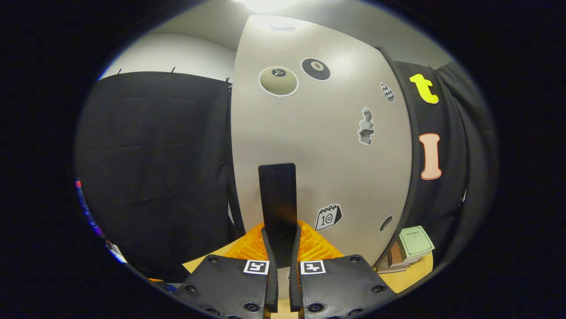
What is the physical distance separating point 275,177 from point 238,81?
0.136 meters

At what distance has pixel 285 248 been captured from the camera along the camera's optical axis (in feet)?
0.390

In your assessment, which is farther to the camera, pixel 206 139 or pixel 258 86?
pixel 206 139

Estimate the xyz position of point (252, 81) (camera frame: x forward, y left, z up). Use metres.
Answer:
(0.139, 0.037, 0.109)

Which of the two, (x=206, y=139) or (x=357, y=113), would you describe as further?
(x=206, y=139)

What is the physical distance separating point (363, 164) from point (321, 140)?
8.7 centimetres

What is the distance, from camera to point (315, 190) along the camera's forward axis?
0.573 ft

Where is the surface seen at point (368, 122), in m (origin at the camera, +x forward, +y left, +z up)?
(0.194, -0.138, 0.074)

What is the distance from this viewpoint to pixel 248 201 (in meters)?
0.146

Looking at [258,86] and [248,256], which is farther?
[258,86]

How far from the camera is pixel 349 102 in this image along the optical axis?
0.593 feet

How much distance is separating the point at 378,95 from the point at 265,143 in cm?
24.9

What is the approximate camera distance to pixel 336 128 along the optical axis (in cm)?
17.7

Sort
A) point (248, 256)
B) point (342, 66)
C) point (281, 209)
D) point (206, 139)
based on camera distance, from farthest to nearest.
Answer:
point (206, 139)
point (342, 66)
point (281, 209)
point (248, 256)

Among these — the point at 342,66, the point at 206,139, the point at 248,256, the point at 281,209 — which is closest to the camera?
the point at 248,256

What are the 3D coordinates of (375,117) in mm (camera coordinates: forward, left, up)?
(198, -159, 90)

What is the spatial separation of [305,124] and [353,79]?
148 mm

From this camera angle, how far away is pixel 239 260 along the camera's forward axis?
64 mm

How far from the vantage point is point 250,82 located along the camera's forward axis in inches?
5.47

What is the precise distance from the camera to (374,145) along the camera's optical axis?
0.200 metres

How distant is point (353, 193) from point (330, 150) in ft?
0.286

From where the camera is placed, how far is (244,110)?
141 mm

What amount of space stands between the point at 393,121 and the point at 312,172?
226 mm
